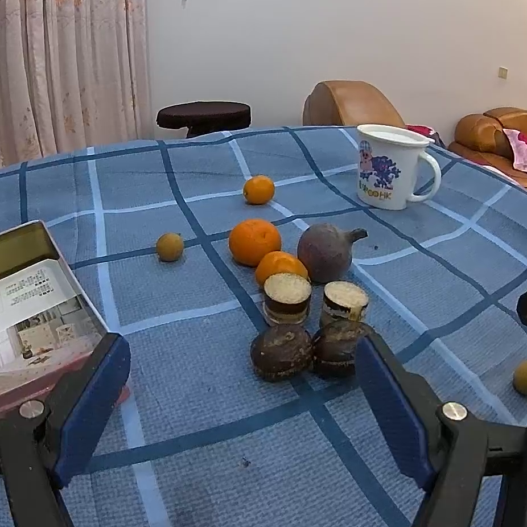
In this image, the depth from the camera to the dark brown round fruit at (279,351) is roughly 200 mm.
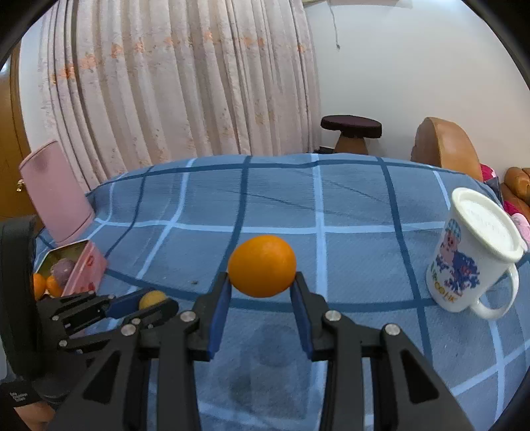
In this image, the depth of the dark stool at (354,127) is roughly 1514 mm.
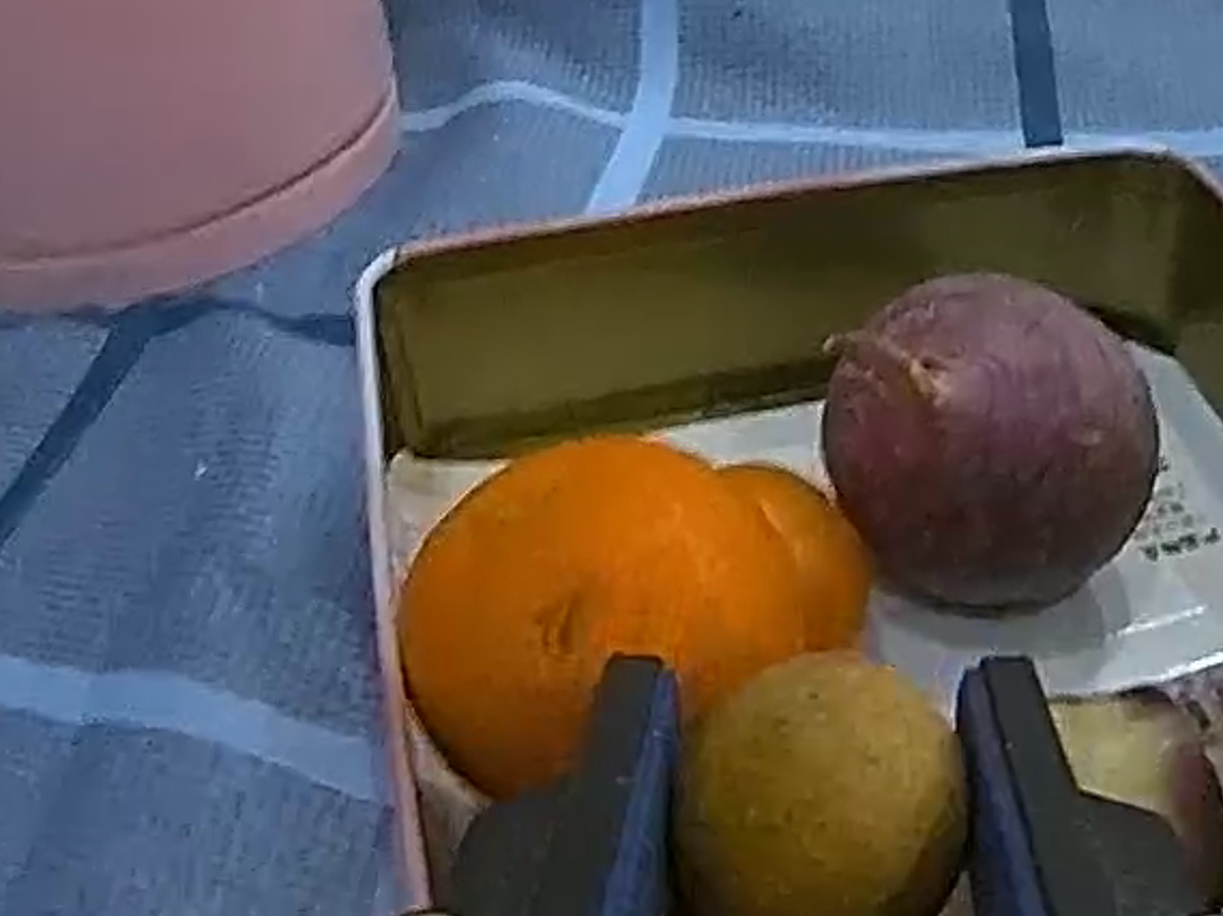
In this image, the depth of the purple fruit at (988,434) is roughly 179 mm.
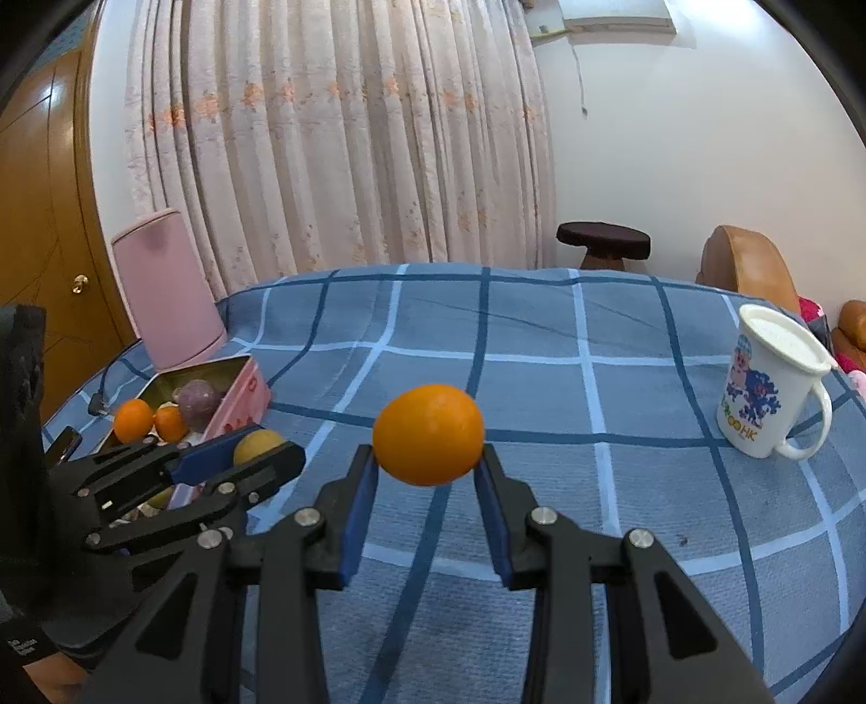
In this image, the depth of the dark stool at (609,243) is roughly 1587 mm.
